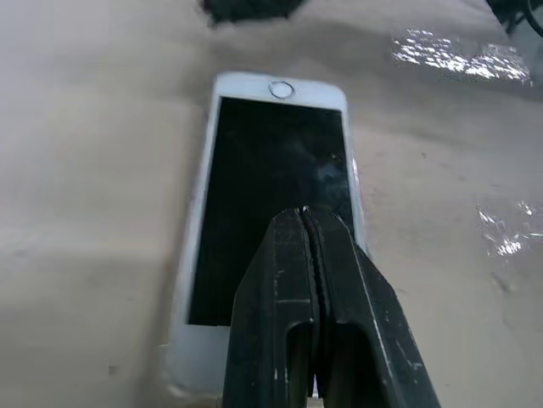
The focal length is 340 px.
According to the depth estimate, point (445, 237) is 12.4 centimeters from the camera.
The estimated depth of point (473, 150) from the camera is 15.4 centimeters.
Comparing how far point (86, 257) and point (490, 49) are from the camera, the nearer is point (86, 257).
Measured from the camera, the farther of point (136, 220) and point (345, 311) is point (136, 220).
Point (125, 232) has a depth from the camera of 11.0 centimeters.
